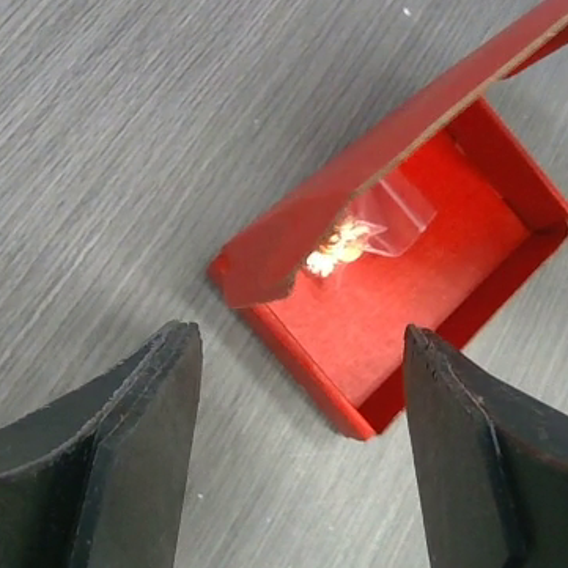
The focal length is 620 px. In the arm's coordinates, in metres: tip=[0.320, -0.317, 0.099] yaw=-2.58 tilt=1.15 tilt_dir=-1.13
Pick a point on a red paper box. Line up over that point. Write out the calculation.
Red paper box: at (335, 328)
Where the gripper would land: (240, 365)
Gap right in the picture ≈ 0.037 m
Gap up in the picture ≈ 0.015 m
Picture right, in the arm's axes = (cos(yaw), sin(yaw)) = (cos(-2.58), sin(-2.58)) = (-0.846, -0.533)
Picture up, in the arm's axes = (-sin(yaw), cos(yaw)) = (0.533, -0.846)
Move = gap right * picture right + gap up * picture up = 0.037 * (-0.846, -0.533) + 0.015 * (0.533, -0.846) = (-0.023, -0.032) m
Goal = tip + move = (0.320, -0.317) + (-0.023, -0.032) = (0.297, -0.349) m
Length of the move = sqrt((-0.023)^2 + (-0.032)^2) = 0.039 m
Lined up to begin with (within 0.02 m)? 0.039 >= 0.02, so no
